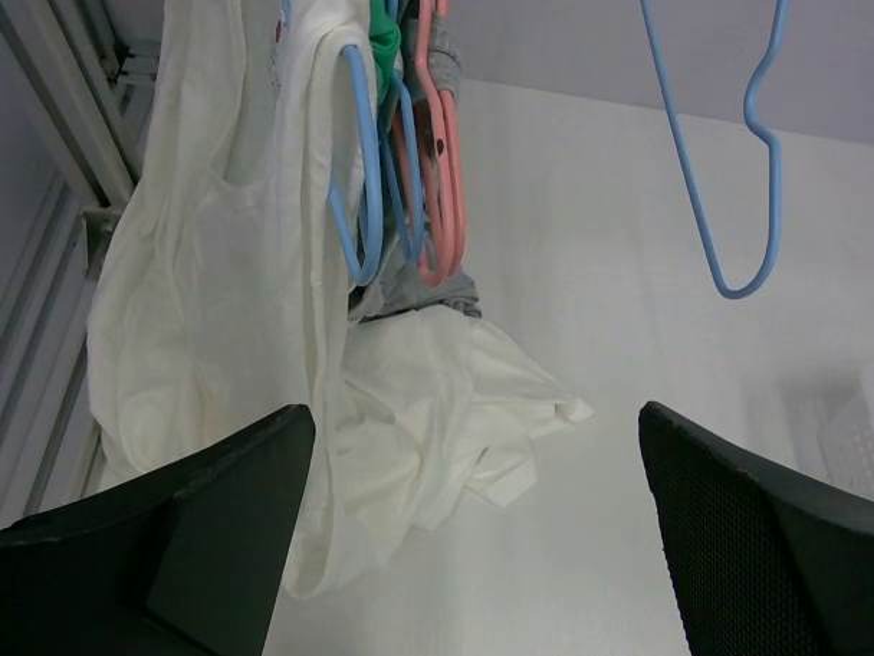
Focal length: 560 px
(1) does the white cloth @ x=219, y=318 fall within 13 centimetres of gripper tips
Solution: no
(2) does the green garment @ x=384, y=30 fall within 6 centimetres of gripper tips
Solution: no
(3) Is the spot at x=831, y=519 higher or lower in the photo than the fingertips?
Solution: lower
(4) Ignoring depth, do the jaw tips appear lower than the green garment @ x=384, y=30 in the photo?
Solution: yes
